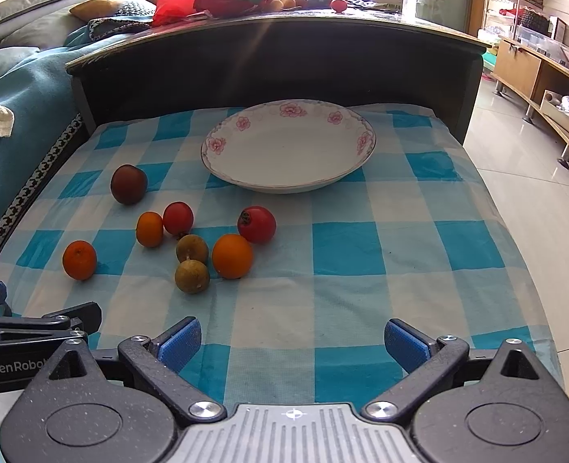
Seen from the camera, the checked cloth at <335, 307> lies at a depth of 20.3 centimetres.
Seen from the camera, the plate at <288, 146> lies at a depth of 33.8 centimetres.
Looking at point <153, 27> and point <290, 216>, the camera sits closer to point <290, 216>.
